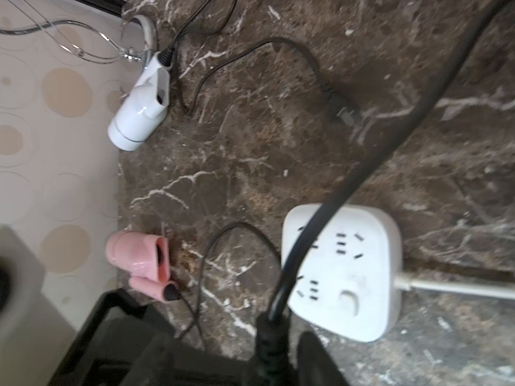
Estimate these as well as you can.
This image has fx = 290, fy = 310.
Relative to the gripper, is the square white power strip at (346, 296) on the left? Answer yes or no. no
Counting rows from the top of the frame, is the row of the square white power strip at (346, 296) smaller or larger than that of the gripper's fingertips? smaller
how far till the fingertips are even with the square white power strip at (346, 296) 10.5 cm
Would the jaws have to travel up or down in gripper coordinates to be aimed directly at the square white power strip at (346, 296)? down
